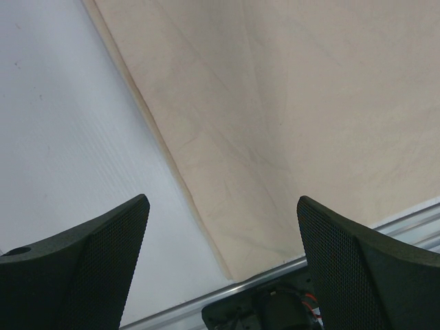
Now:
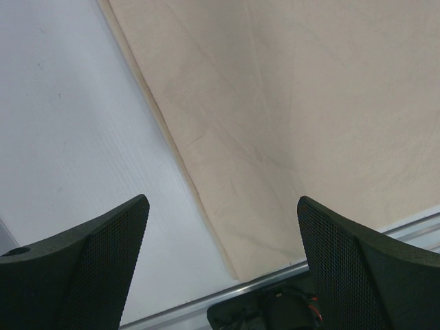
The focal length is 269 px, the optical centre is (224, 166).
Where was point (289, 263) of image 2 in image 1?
[283, 261]
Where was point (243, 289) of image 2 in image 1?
[237, 288]
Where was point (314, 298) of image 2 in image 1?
[307, 295]
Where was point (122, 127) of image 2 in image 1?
[110, 130]
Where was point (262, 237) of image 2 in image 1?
[256, 237]
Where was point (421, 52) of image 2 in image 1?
[415, 51]
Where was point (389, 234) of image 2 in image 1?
[381, 231]
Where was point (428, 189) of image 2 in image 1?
[417, 186]
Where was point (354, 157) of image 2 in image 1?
[347, 156]
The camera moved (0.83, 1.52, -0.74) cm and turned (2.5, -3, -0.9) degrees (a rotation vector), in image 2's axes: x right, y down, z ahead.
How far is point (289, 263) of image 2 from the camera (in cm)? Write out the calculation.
Same point in image 1: (283, 261)
Lens distortion: small
Without the rotation = (283, 261) rotated by (-2.5, 3, 0.9) degrees = (297, 277)
Shift in y = 277 - 263 = 14 px
Pixels from centre = 277 - 166 = 111 px
Depth = (focal length * move down - pixels from centre * move ahead) / shift = (269 * 1.52 - 111 * (-0.74)) / 14 = (408.88 - (-82.14)) / 14 = 491.02 / 14 = 35.1 cm
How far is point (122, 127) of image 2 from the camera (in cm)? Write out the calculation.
Same point in image 1: (110, 130)
Lens distortion: small
Without the rotation = (110, 130) rotated by (-2.5, 3, 0.9) degrees = (127, 141)
Shift in y = 141 - 127 = 14 px
Pixels from centre = 141 - 166 = -25 px
Depth = (focal length * move down - pixels from centre * move ahead) / shift = (269 * 1.52 - (-25) * (-0.74)) / 14 = (408.88 - 18.5) / 14 = 390.38 / 14 = 27.9 cm
